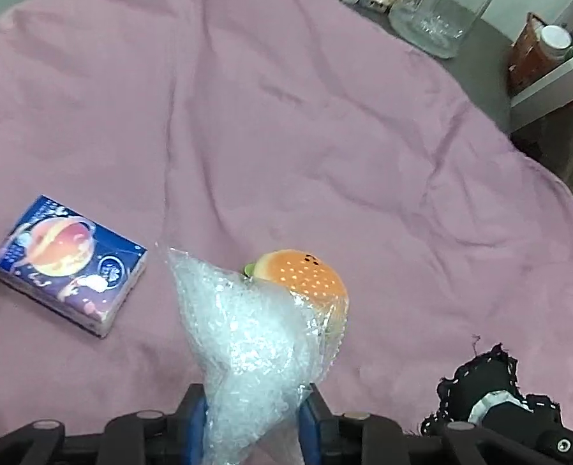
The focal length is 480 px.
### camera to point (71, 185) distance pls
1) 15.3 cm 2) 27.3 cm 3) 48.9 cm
2

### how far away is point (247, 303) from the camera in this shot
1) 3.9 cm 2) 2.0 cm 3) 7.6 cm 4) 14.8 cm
4

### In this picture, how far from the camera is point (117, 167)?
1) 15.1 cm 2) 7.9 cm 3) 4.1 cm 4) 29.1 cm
4

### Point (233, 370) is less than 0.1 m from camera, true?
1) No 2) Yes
1

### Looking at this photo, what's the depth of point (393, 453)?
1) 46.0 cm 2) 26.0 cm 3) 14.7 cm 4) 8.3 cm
4

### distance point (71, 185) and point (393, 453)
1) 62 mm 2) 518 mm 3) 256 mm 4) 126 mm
3

